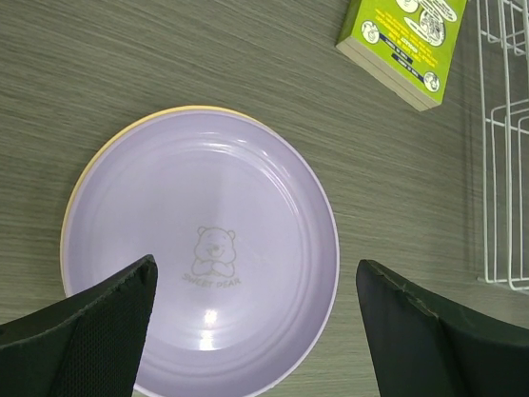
The green-white booklet: still ahead of the fingertips after they advance 20 centimeters in the direction they face?
Answer:
Yes.
The lilac plate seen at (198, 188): still ahead of the fingertips after they advance 20 centimeters in the direction they face?
Answer:
No.
How far across, left or right, is the lilac plate from the jaws?
Answer:
Left 4.7 centimeters.
Lateral shift needed to align the end effector with the green-white booklet?
Answer:
Right 13.9 centimeters.
